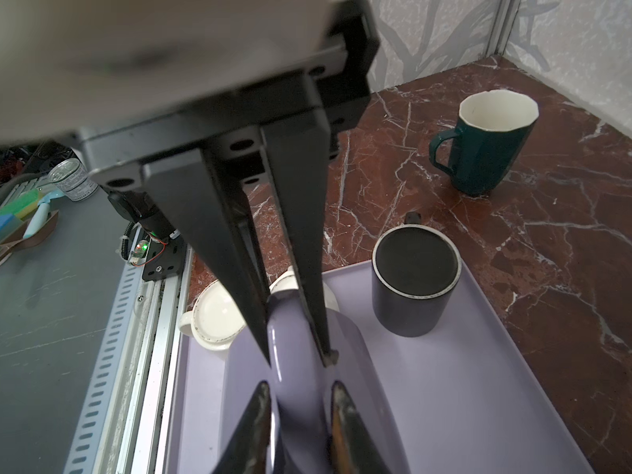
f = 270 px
Work out how far the black mug near (415, 279) is from the dark green mug near (493, 148).
About 209 mm, straight-line.

Give me the depth of the surface at (501, 330).
Its depth is about 299 mm.

Find the distance between the surface at (113, 393) and the camera.
Its depth is about 328 mm.

the depth at the dark green mug near (493, 148)?
Roughly 347 mm from the viewpoint.

Estimate how far from the lens the surface at (501, 447) is.
Looks like 253 mm.

Tell me the distance from the viewpoint to the black mug near (415, 279).
254 mm or so.

The surface at (357, 37) is how far from the camera?
The depth is 84 mm.

How much distance separates the camera from the surface at (185, 214)?
76 mm, roughly.

